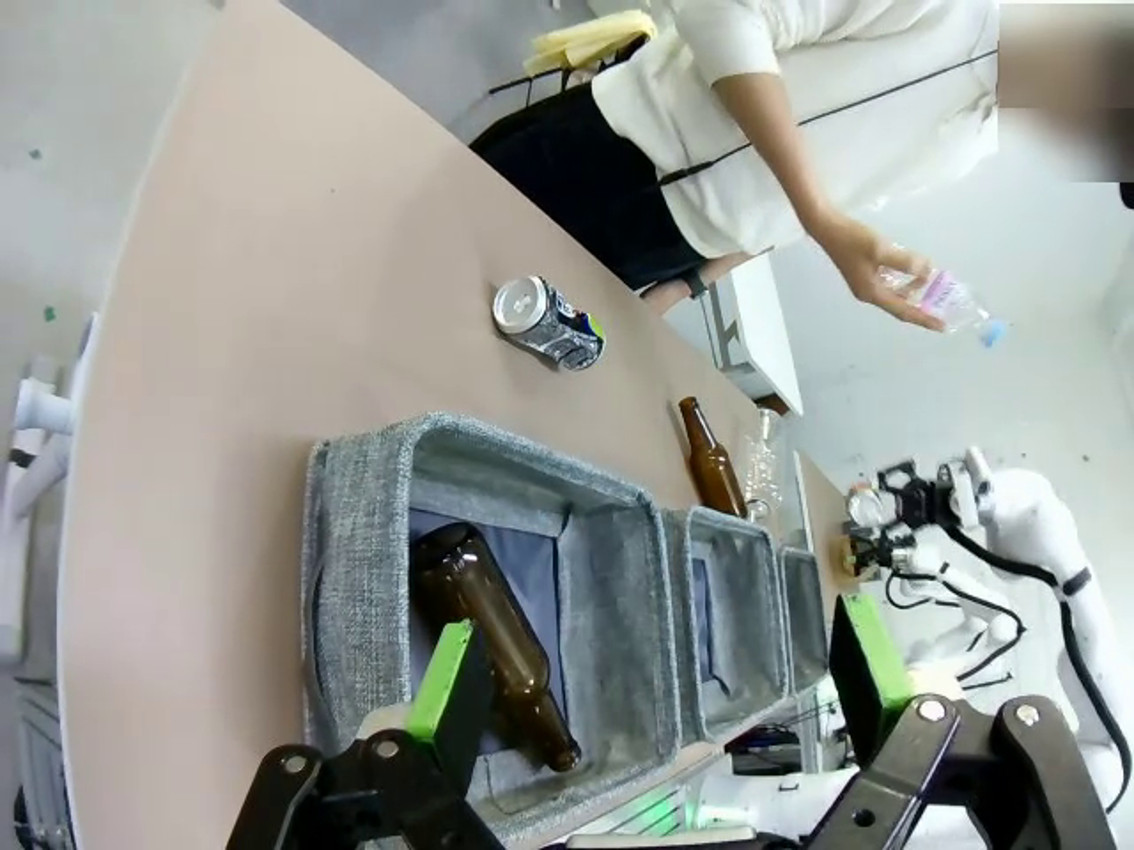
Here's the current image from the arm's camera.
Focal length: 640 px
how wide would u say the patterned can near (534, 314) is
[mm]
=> Approx. 49 millimetres.
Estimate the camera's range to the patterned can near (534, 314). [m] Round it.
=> Approx. 0.50 metres.
